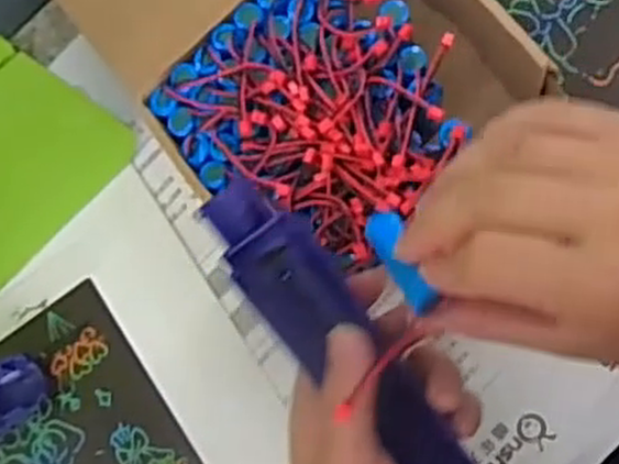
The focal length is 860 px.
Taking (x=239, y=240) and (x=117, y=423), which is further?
(x=117, y=423)

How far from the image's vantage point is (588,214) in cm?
24.6

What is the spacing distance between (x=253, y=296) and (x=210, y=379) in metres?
0.120

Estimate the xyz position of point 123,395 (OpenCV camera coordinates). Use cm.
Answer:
(-9.8, 8.7, 46.2)

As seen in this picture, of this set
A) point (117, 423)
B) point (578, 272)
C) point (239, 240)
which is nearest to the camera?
point (578, 272)

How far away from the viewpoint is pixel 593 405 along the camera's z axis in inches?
16.07

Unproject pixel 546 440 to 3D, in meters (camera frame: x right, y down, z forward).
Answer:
(0.117, 0.102, 0.409)

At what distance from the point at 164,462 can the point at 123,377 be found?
0.165ft

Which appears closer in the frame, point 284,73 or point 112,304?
point 284,73

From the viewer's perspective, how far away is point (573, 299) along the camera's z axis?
0.248 metres

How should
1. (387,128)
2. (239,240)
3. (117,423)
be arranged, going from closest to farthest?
(239,240)
(387,128)
(117,423)

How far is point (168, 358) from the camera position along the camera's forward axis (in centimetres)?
46.1

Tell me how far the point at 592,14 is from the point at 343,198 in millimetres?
173

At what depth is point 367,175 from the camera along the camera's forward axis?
39.6cm

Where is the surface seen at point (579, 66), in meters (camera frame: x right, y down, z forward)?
(0.141, -0.086, 0.445)

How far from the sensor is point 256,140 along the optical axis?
417mm

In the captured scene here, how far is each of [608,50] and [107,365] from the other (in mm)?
313

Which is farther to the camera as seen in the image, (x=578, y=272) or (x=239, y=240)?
(x=239, y=240)

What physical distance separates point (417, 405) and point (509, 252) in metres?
0.114

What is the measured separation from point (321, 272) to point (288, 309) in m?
0.023

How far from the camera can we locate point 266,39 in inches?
16.77

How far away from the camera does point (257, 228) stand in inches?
13.48

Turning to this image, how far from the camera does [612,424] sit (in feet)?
1.330
